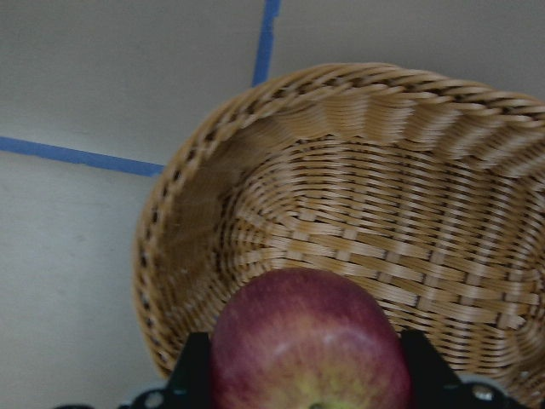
- Cam-frame TCP up/down to face the red apple: up
